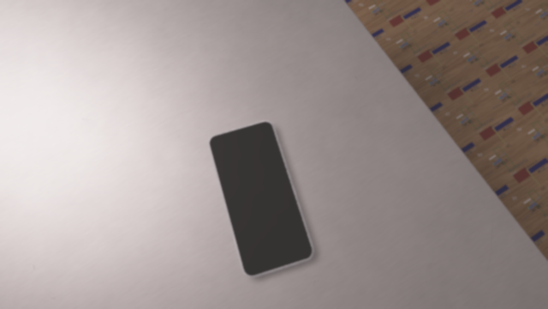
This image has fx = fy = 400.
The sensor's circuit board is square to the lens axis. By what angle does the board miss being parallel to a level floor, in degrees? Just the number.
16
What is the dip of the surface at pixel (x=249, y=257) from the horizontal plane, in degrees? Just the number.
0
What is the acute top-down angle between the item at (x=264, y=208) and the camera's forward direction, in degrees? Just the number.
16
